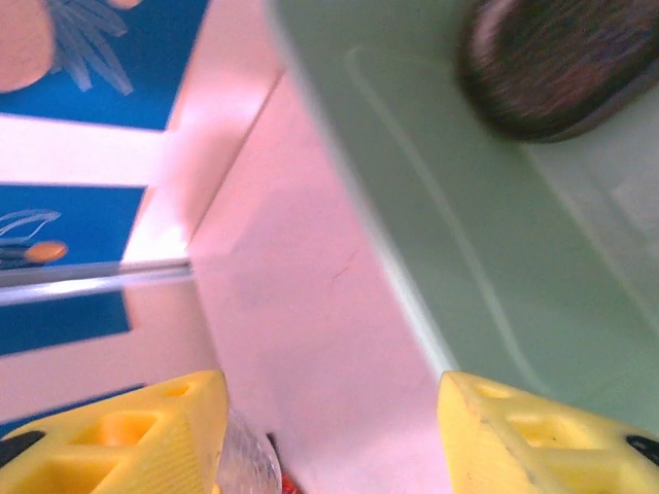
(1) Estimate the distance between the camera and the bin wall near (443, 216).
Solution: 22.2cm
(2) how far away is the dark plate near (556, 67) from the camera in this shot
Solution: 29.1cm
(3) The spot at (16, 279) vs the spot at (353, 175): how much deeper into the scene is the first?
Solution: 52.8cm
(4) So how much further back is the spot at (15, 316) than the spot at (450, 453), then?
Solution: 64.0cm
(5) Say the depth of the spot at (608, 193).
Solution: 28.2cm
